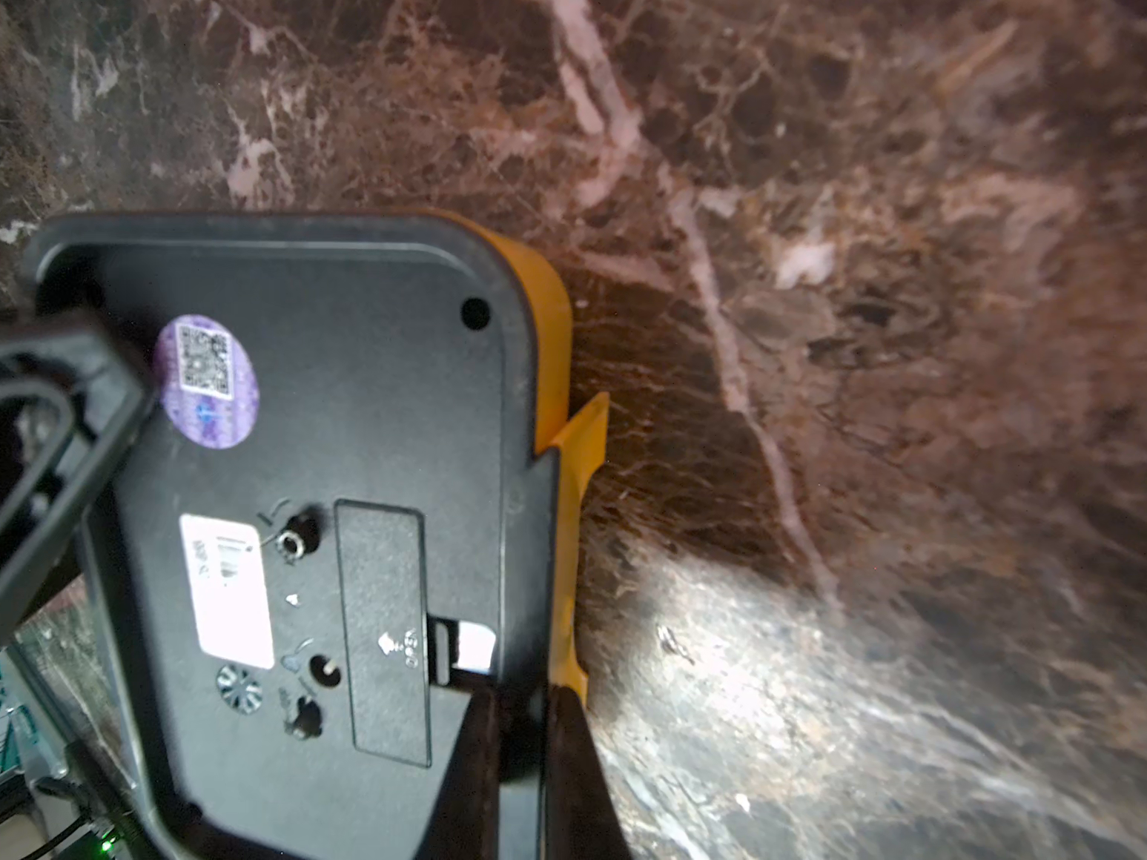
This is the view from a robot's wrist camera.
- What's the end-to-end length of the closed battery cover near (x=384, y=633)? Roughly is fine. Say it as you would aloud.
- Two inches
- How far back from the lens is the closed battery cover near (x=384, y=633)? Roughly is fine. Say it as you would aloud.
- Four inches
